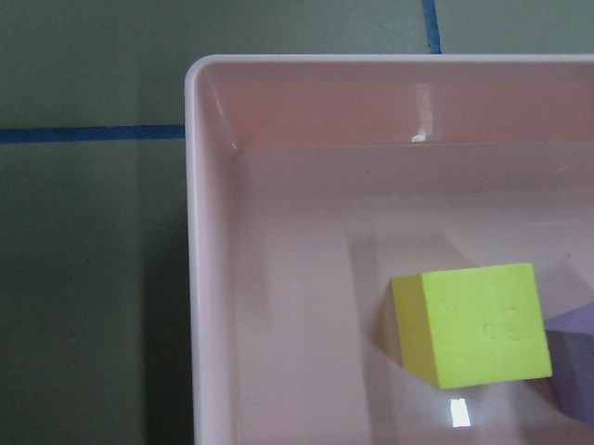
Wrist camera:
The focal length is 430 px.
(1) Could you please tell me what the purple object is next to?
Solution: A yellow-green block
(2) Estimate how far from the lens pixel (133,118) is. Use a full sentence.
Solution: In camera coordinates, pixel (133,118) has a depth of 30.2 cm.
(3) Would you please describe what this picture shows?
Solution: A pink bin holding a yellow-green block and a partly visible purple object sits on a dark greyish surface marked with blue lines.
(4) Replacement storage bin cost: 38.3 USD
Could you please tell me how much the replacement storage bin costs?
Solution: 38.3 USD
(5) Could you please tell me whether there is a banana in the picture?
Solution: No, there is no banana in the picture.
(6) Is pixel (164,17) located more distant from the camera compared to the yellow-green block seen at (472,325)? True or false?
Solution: true
